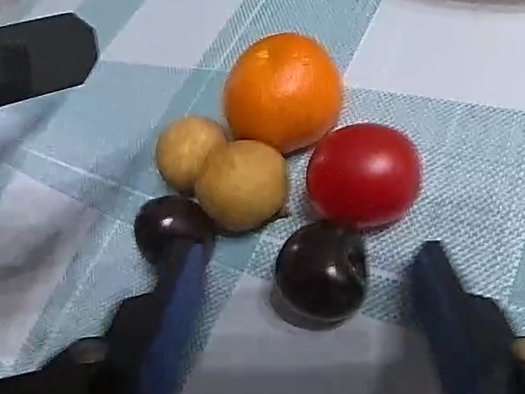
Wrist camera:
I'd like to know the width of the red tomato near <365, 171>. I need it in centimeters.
~3.1 centimeters
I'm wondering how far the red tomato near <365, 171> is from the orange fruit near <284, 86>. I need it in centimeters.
~4.0 centimeters
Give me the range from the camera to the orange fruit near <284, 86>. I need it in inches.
~5.9 inches
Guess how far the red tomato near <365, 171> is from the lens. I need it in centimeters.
~12.7 centimeters
